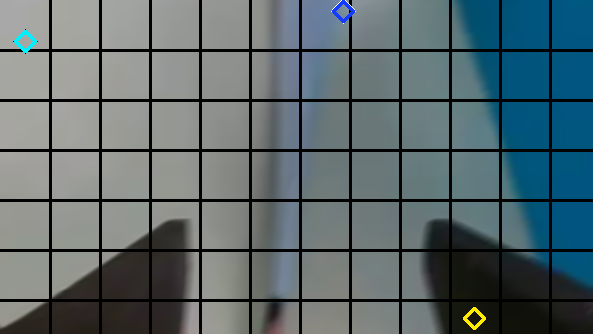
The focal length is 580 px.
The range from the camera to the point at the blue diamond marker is 169 mm.
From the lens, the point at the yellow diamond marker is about 90 mm away.
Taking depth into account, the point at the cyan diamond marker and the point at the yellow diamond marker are 125 mm apart.
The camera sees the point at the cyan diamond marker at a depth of 146 mm.
